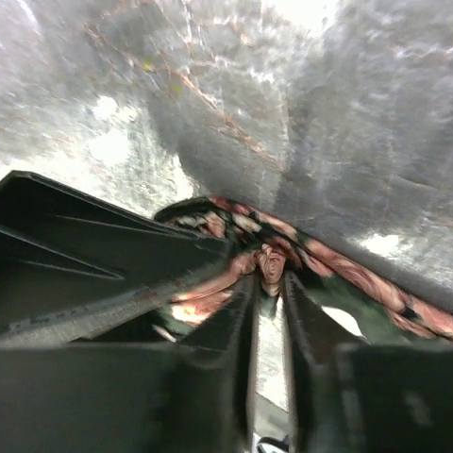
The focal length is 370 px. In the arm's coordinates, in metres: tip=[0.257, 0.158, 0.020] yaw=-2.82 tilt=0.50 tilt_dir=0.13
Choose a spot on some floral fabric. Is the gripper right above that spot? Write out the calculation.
Floral fabric: at (389, 315)
Going straight down, the gripper lands at: (270, 278)
Gap right in the image ≈ 0.046 m
Gap up in the image ≈ -0.003 m
Image right, in the arm's axes = (cos(yaw), sin(yaw)) = (cos(-2.82), sin(-2.82)) = (-0.949, -0.316)
Image up, in the arm's axes = (-sin(yaw), cos(yaw)) = (0.316, -0.949)
Move = gap right × image right + gap up × image up = 0.046 × (-0.949, -0.316) + (-0.003) × (0.316, -0.949) = (-0.045, -0.012) m
Goal = tip + move = (0.257, 0.158) + (-0.045, -0.012) = (0.212, 0.146) m
Length of the move = √((-0.045)² + (-0.012)²) = 0.047 m
Lined up (within 0.02 m)? 0.047 ≥ 0.02, so no
